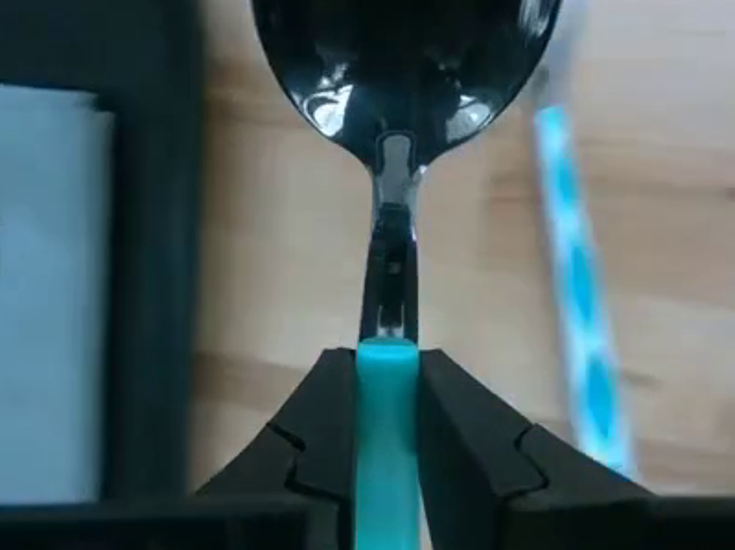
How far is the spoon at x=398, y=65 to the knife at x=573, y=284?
Between the spoon at x=398, y=65 and the knife at x=573, y=284, the distance is 0.094 m.

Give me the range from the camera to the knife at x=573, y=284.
The depth of the knife at x=573, y=284 is 0.177 m.

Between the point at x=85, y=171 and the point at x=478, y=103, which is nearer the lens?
Between the point at x=478, y=103 and the point at x=85, y=171, the lens is nearest to the point at x=478, y=103.

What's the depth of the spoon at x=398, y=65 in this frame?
The range from the camera to the spoon at x=398, y=65 is 0.112 m.

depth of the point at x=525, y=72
The point at x=525, y=72 appears at a camera distance of 0.115 m.

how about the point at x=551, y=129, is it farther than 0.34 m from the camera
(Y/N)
N.

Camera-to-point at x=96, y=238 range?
The point at x=96, y=238 appears at a camera distance of 0.211 m.

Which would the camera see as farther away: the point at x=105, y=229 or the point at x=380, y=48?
Looking at the point at x=105, y=229 and the point at x=380, y=48, the one further back is the point at x=105, y=229.

